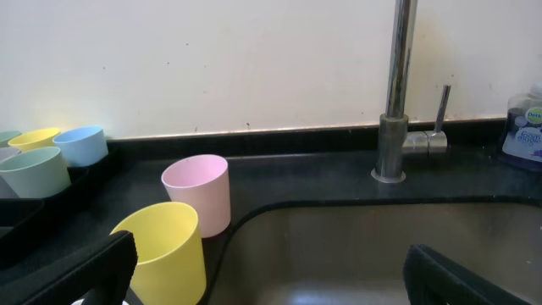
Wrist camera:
(1) Which way, right or left, is the wrong direction to pan the camera to centre the tap?
Solution: Left
(2) If an object sitting exactly at the photo's centre swapped places with the tap, which way would the tap move, right or left?
Solution: Left
(3) If the photo is rotated 90 degrees clockwise, which ends up farther right: the tap or the pink cup?
Solution: The tap
(4) In the unaltered camera image, is the pink cup to the right or left of the gripper?
Solution: Left
